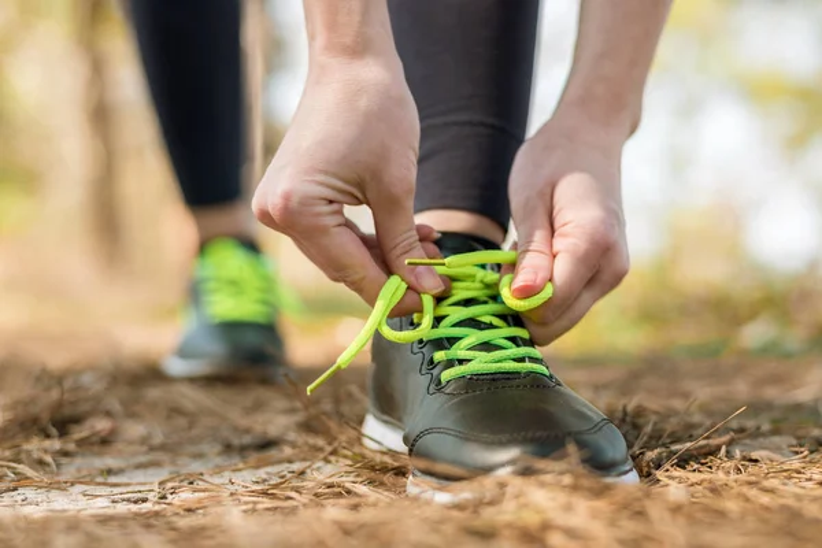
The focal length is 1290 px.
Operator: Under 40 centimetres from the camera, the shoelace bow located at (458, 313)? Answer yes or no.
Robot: No
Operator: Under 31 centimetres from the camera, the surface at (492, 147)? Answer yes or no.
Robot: No
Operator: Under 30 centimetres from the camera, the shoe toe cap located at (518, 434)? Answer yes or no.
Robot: No
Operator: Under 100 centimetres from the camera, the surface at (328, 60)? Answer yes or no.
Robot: Yes
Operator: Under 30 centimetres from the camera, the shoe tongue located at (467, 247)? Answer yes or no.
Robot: No
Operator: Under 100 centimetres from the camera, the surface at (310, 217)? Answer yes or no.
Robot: Yes
